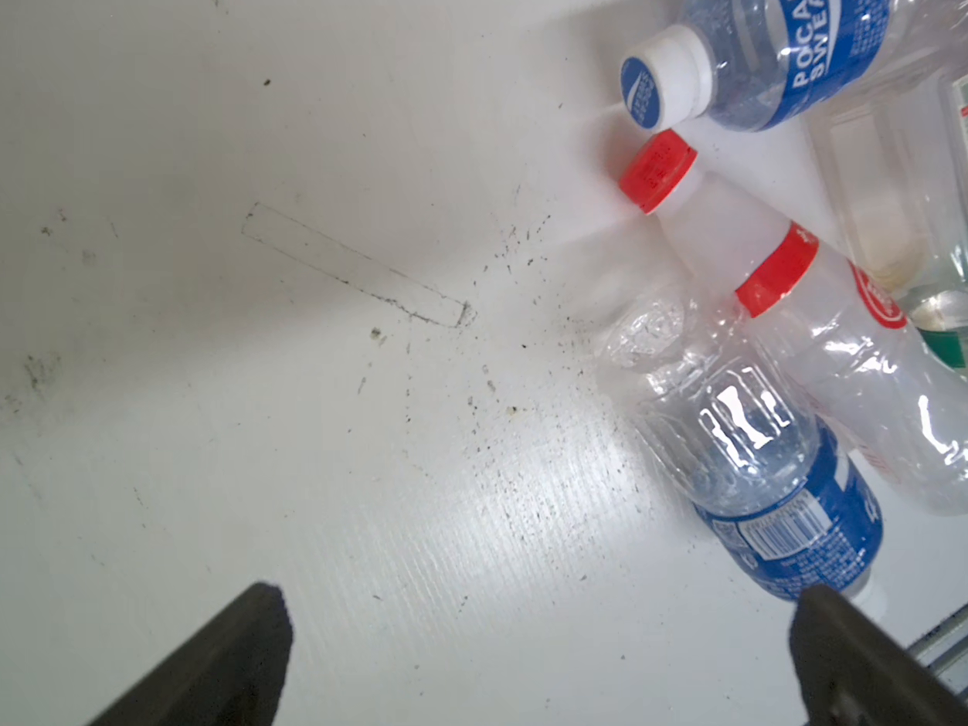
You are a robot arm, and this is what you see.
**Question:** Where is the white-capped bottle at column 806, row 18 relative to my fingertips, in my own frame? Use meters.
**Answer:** right: 0.088 m, up: 0.094 m, forward: 0.132 m

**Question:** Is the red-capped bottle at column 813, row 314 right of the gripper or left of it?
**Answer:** right

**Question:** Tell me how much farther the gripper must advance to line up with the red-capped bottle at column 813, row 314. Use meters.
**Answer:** 0.116 m

